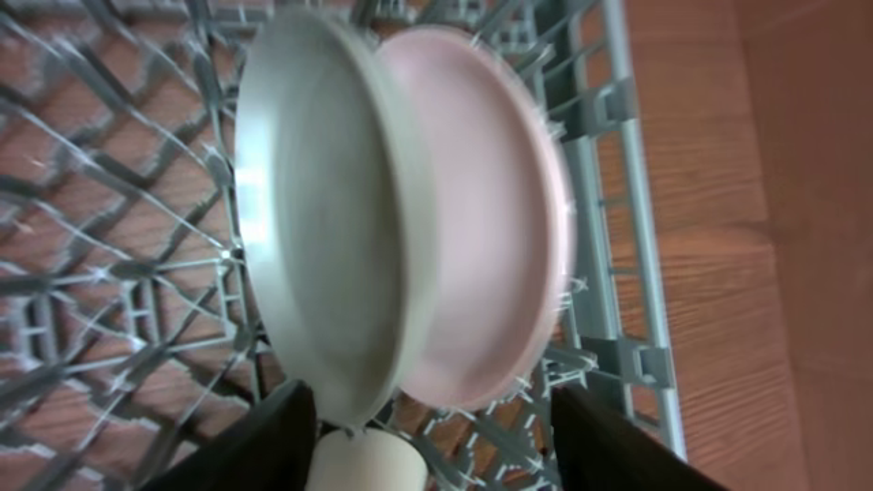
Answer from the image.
(1) If I want the jaws centered on the grey plate at (334, 184) vertically in the wrist view, how far up or down do I go, in millimeters? Answer in a sentence.
Solution: To line the gripper up with the grey plate at (334, 184) in its own frame, it must move 9 mm up.
(2) Range to the grey plate at (334, 184), in millimeters? Answer in a sentence.
Solution: The camera depth at the grey plate at (334, 184) is 210 mm.
(3) By how much, and which way, is the grey plate at (334, 184) off to the side of the gripper, in millimeters? Answer in a sentence.
Solution: Centering the tool tip on the grey plate at (334, 184) calls for a sideways translation of 47 mm to the left.
